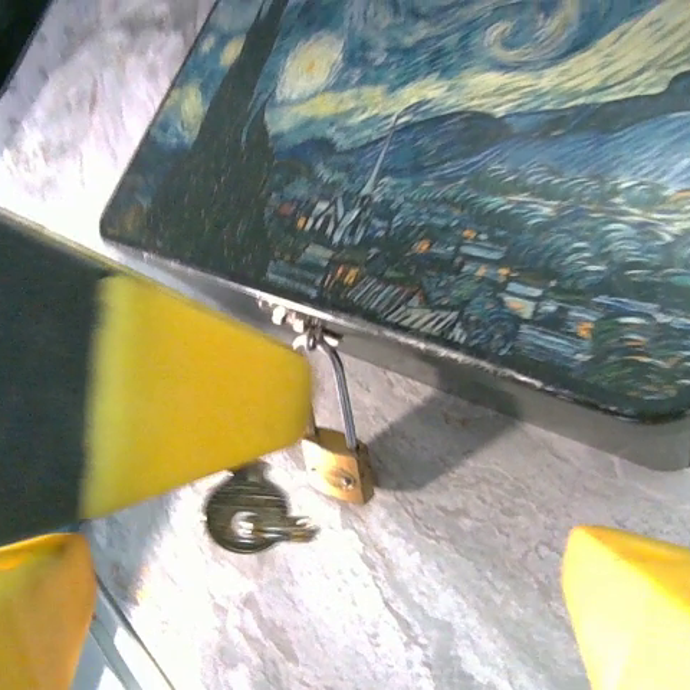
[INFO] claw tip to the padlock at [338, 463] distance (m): 0.129
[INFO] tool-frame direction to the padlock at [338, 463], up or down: down
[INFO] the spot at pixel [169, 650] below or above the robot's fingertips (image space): below
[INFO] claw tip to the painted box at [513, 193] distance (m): 0.105
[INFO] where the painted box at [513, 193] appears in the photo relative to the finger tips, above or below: above
